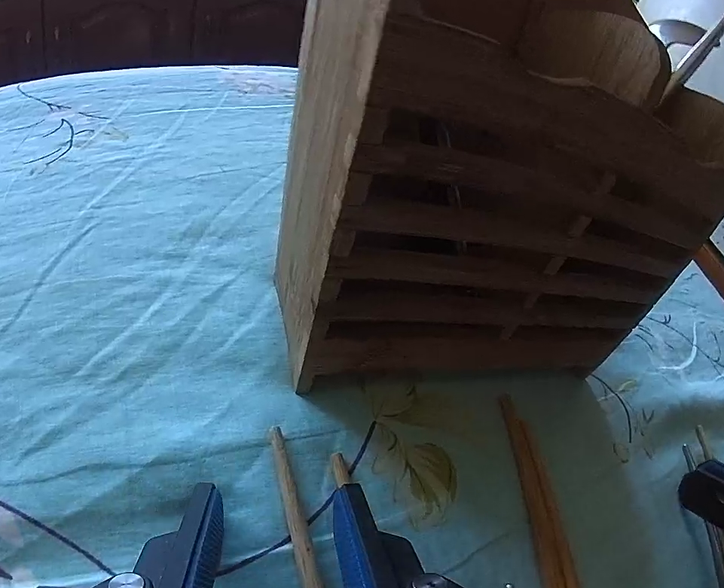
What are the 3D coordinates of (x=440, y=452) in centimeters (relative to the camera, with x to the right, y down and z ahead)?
(3.0, 5.7, 16.9)

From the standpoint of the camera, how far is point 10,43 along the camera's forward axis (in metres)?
0.760

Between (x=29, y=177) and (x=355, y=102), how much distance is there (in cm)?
22.6

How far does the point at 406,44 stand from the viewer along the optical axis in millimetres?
89

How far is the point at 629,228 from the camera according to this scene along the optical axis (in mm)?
150

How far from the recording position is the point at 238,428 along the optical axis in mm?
153

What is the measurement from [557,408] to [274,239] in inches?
6.13

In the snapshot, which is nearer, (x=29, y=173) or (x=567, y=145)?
(x=567, y=145)

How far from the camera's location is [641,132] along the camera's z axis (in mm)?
117

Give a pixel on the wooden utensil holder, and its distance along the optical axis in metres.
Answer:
[490, 182], 0.122 metres

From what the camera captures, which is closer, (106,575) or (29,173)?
(106,575)

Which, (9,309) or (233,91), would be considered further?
(233,91)

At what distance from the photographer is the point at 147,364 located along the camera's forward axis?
0.160 m

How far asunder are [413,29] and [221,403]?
13.2 cm

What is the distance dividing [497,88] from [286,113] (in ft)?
0.861

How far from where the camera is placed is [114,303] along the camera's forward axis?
17.6cm

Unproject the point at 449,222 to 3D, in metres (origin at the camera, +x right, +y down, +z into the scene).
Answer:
(0.024, -0.020, 0.129)

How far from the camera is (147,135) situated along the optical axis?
27.4 cm
